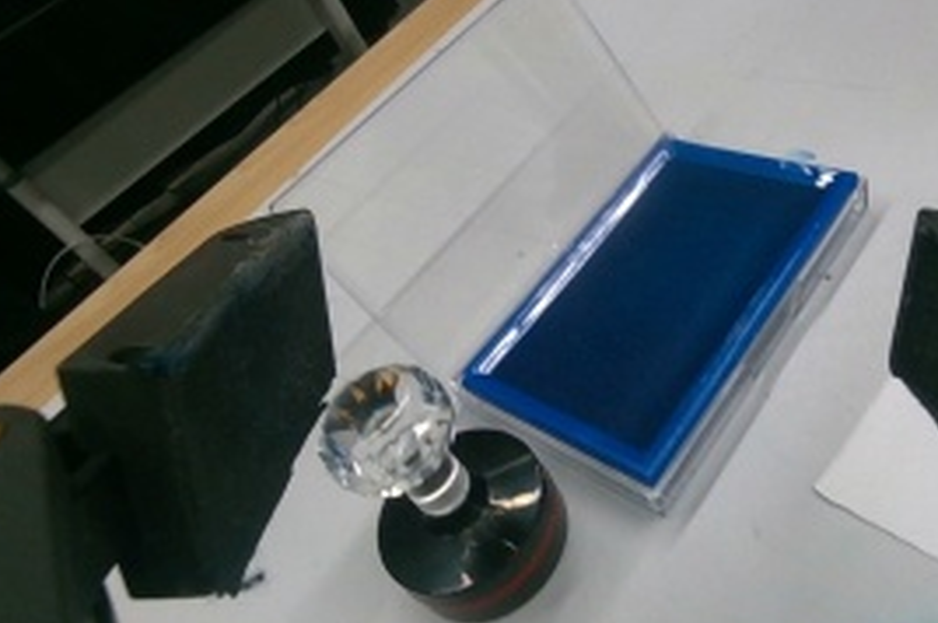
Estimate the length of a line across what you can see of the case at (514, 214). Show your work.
True size ≈ 15.4 cm
Opposite edges: (367, 115), (764, 383)
Size in pixels = √((764 − 367)² + (383 − 115)²) = 479 px
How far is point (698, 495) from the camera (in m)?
0.22
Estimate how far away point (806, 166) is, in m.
0.27
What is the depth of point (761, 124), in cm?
32.3
